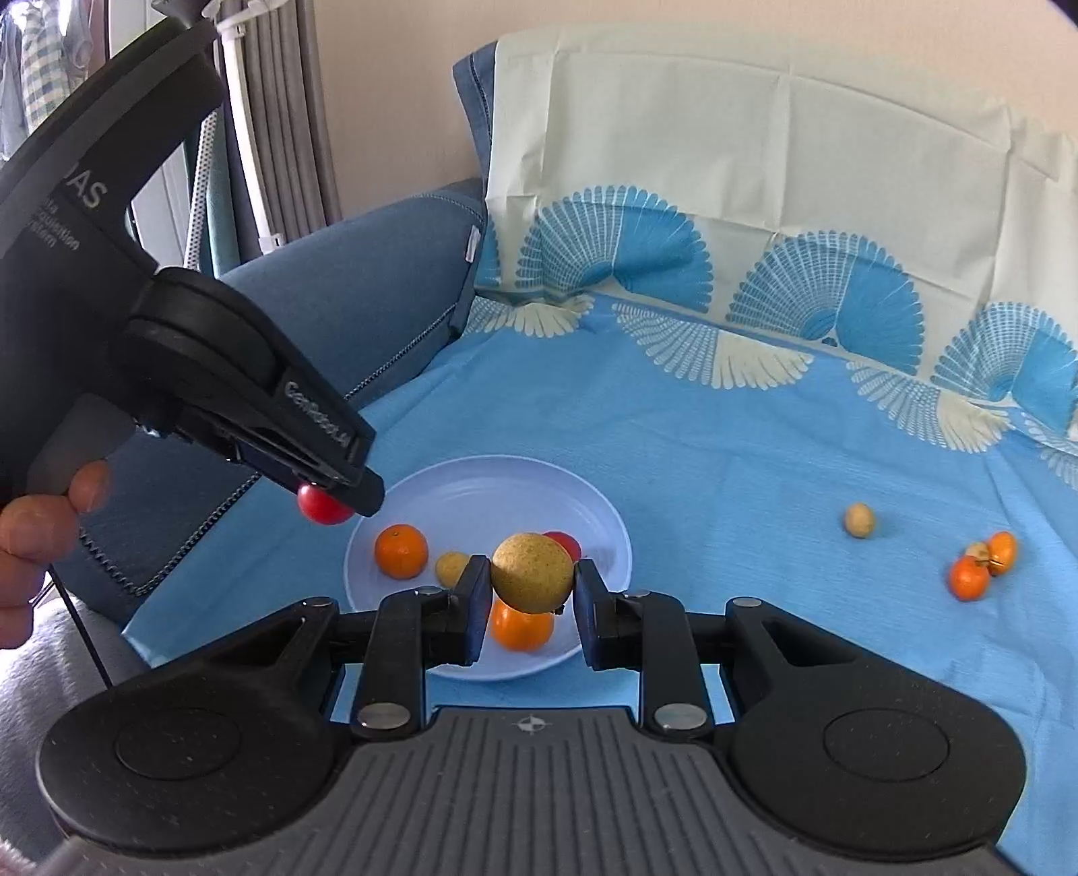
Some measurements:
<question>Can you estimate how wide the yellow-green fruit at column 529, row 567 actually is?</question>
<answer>About 21 millimeters.</answer>
